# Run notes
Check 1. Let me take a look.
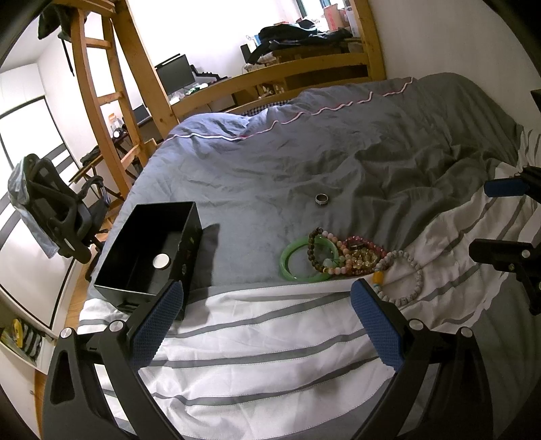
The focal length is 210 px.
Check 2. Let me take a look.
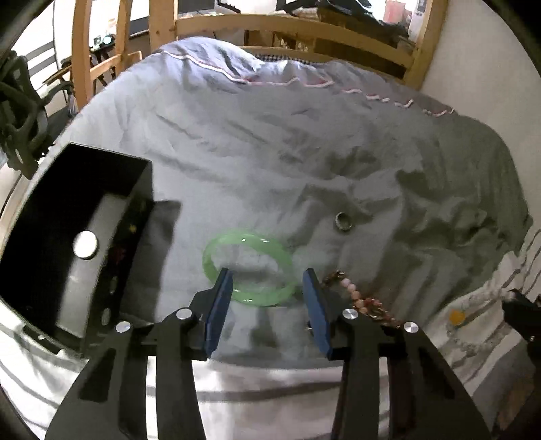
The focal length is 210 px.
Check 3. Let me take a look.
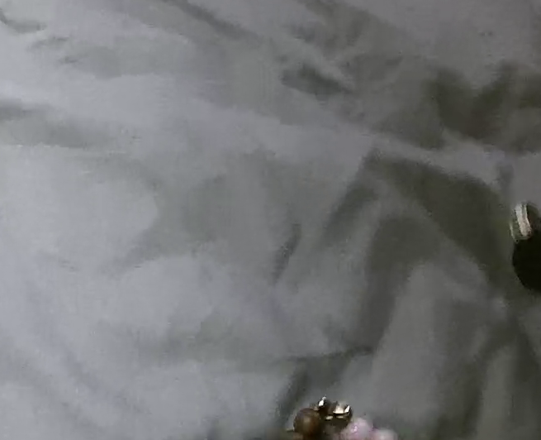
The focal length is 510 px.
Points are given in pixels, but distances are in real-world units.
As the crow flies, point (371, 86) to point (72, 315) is 15 cm.
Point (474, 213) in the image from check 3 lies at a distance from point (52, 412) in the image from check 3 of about 15 cm.
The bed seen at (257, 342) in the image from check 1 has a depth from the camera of 19 cm.
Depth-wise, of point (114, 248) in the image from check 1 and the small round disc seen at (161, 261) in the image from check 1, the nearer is point (114, 248) in the image from check 1.
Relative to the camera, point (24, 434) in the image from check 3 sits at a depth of 11 cm.
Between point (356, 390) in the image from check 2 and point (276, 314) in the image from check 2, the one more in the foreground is point (356, 390) in the image from check 2.
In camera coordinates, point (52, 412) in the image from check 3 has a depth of 11 cm.
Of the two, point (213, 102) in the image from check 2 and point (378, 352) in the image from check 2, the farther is point (213, 102) in the image from check 2.
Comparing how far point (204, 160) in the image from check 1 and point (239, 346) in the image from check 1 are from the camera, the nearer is point (239, 346) in the image from check 1.
